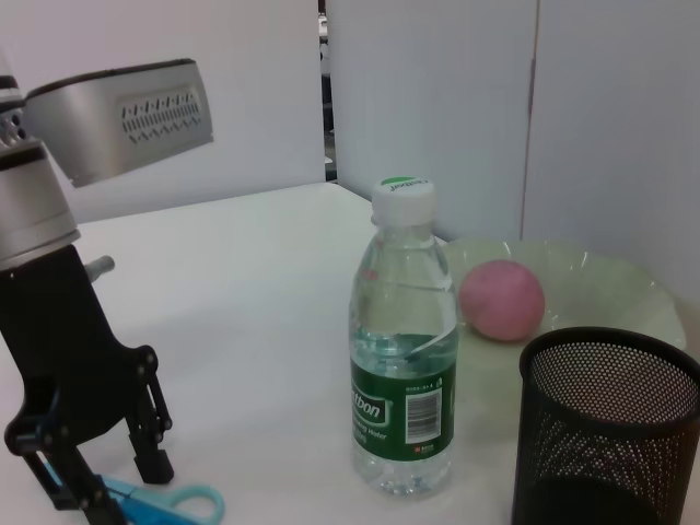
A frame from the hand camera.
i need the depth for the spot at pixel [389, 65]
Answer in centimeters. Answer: 77.6 centimeters
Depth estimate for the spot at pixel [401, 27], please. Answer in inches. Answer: 28.9 inches
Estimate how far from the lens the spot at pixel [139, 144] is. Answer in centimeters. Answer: 30.7 centimeters
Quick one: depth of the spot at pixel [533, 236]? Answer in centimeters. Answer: 62.0 centimeters
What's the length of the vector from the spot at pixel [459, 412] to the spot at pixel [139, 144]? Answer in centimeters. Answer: 27.3 centimeters
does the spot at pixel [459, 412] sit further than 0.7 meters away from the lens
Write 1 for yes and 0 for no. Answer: 0
